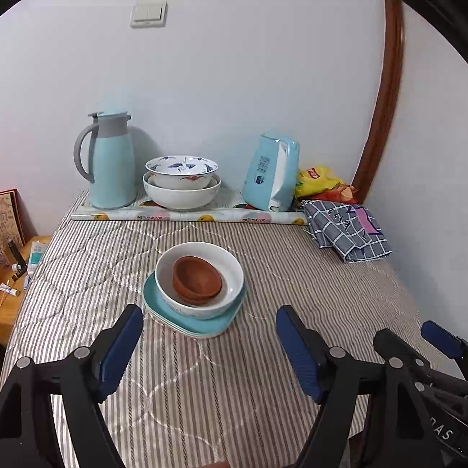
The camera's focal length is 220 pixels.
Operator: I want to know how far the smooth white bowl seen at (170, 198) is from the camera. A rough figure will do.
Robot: 48 cm
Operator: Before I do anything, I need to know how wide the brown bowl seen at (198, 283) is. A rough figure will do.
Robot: 7 cm
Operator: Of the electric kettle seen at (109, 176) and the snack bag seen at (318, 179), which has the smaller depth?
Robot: the electric kettle
